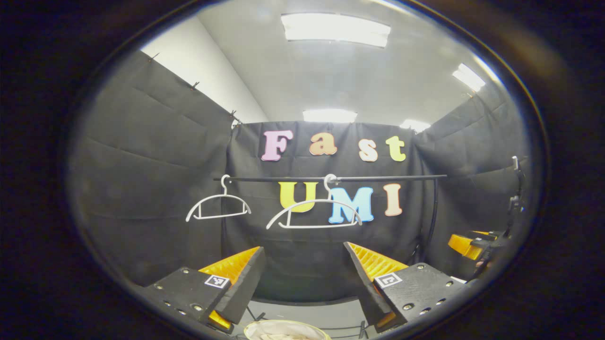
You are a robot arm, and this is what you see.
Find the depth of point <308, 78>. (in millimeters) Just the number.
2043
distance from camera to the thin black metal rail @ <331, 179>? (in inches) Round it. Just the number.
20
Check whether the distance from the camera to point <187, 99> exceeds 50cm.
Yes
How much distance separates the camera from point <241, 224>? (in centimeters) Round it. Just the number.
108
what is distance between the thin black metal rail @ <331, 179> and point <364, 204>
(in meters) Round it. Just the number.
0.71
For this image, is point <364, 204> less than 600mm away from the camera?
No
